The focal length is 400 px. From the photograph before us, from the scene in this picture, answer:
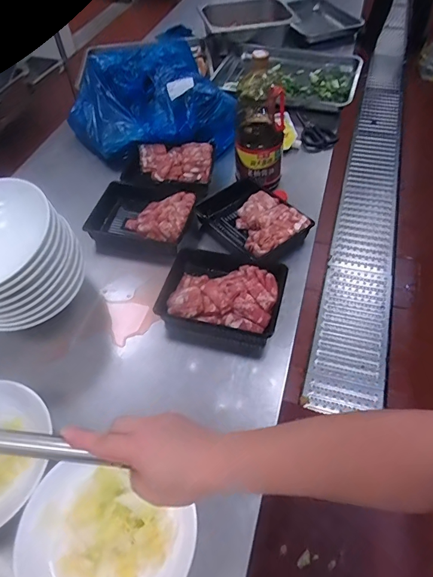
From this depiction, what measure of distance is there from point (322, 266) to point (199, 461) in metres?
1.526

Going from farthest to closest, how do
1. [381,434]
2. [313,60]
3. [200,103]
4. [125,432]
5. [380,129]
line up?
[380,129], [313,60], [200,103], [125,432], [381,434]

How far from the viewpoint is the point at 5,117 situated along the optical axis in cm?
206.5

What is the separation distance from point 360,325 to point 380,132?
4.168ft

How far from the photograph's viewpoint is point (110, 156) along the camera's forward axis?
3.367 ft

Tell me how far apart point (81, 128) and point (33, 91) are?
4.960 ft

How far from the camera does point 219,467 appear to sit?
0.358 meters

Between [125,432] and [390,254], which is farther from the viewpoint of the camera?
[390,254]

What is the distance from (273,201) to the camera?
34.08 inches

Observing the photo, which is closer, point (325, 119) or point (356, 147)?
point (325, 119)

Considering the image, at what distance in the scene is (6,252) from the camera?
64.9 cm

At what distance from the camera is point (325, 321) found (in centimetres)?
162.9

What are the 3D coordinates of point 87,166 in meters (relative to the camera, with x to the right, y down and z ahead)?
(-0.336, -0.318, 1.041)

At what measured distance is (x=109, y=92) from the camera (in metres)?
1.021

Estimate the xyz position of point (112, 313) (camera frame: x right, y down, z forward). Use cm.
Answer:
(-20.2, 4.8, 77.6)

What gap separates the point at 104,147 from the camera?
0.995m

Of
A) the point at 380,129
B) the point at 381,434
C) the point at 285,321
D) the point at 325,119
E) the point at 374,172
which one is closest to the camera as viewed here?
the point at 381,434

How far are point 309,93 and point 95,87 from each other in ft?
2.035

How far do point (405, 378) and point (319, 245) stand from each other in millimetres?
716

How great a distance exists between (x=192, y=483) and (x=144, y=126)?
2.881ft

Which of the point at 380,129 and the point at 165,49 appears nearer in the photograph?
the point at 165,49

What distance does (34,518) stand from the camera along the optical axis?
520 mm

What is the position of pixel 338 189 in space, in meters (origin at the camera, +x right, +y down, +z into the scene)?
(0.622, -0.509, 2.039)
